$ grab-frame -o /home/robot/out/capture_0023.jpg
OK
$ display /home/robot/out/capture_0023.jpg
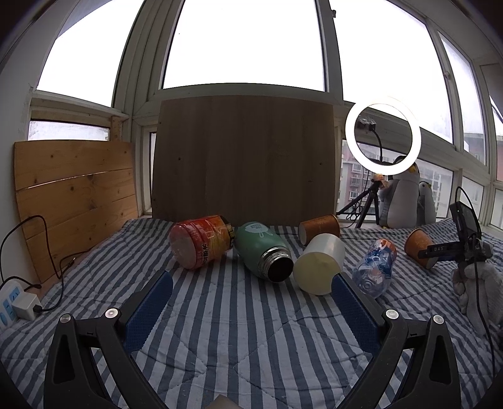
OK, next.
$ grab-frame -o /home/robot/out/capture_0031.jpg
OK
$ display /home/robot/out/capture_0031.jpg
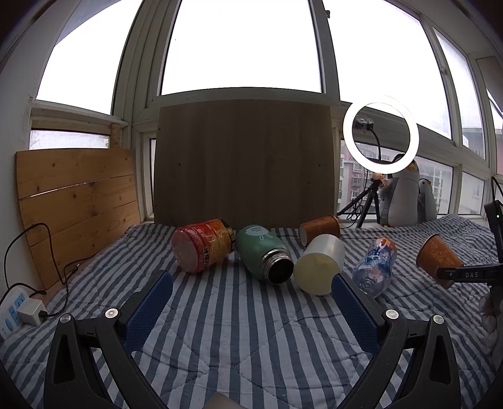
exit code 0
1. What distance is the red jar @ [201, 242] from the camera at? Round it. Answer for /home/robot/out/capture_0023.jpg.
Approximately 12 in.
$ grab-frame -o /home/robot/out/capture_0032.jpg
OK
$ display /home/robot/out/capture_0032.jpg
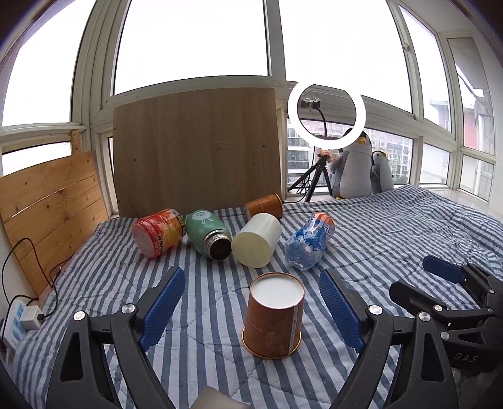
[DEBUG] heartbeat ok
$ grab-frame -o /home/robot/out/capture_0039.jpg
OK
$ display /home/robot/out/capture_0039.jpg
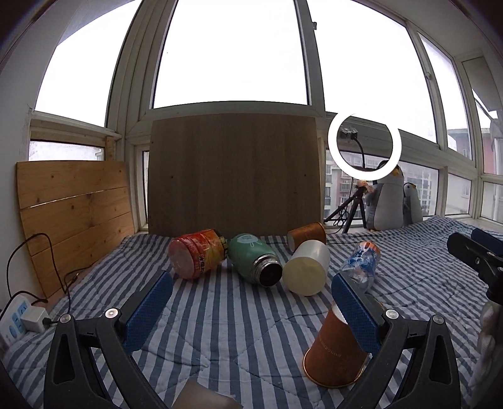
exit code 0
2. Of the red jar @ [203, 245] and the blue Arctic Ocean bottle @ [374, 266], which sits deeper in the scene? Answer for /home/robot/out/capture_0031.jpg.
The red jar.
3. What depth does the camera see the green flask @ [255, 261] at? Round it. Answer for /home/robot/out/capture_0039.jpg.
Approximately 12 in.
